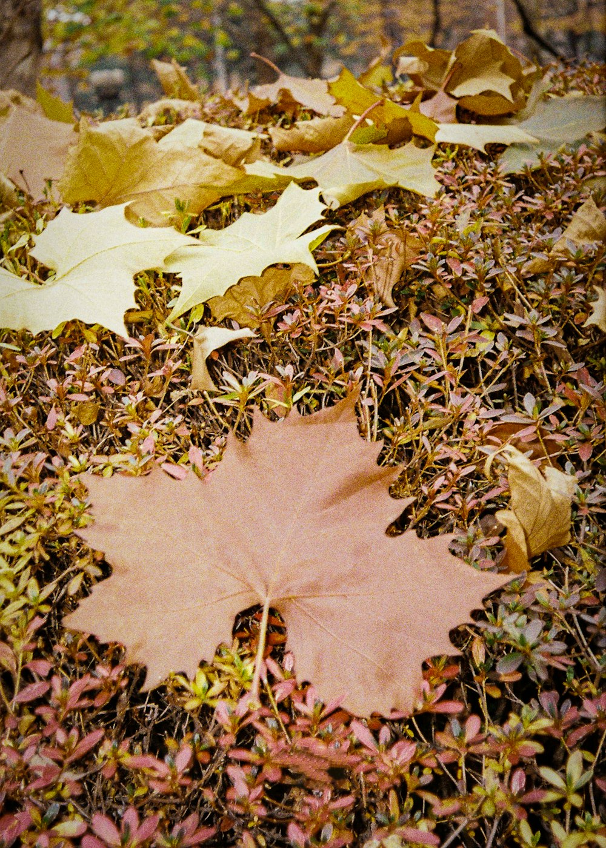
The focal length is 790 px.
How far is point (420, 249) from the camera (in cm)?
49.0
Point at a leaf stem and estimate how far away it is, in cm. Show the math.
Pixel: (260, 650)
Edges: (254, 699), (267, 597)
Size in pixels = √((267 − 254)² + (699 − 597)²) = 103 px
Real size ≈ 4.5 cm
Distance = focal length × real size / size in pixels = 790 × 4.5 / 103 = 34.5 cm
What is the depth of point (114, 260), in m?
0.472
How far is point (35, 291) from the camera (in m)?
0.464
